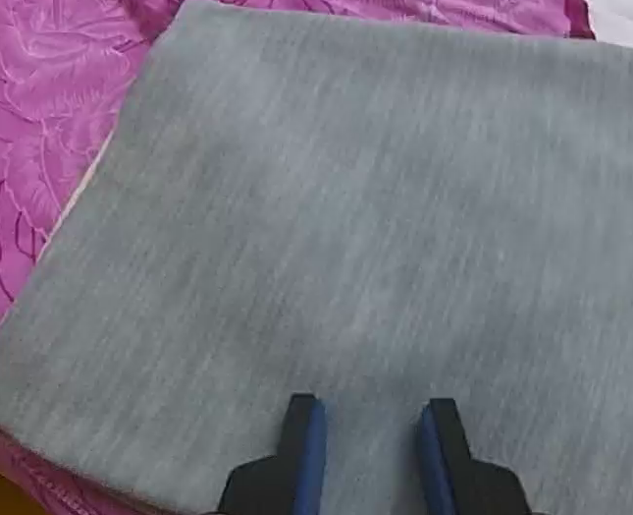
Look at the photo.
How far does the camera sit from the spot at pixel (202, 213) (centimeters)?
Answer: I'd say 14 centimeters.
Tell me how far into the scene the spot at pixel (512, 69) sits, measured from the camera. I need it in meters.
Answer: It's roughly 0.16 meters from the lens.
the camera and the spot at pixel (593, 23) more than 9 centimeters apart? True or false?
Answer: true
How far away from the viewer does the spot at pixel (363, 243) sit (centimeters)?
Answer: The camera is 13 centimeters from the spot at pixel (363, 243).
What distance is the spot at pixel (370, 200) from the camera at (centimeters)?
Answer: 14 centimeters, roughly.
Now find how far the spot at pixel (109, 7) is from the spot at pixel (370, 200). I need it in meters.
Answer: Somewhere around 0.15 meters.
